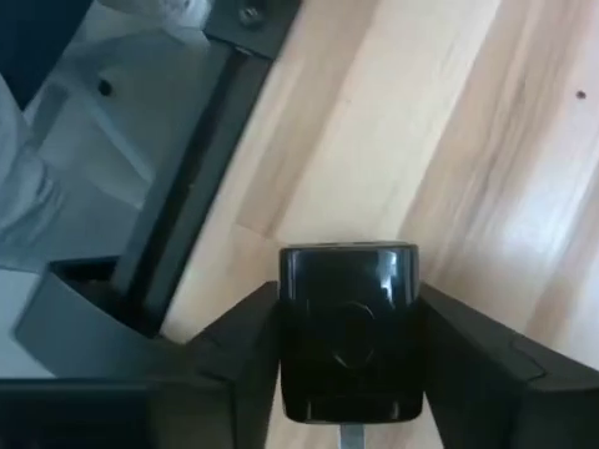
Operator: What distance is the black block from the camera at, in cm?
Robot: It's about 8.9 centimetres away.
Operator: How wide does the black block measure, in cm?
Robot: That'd be about 3.0 centimetres.
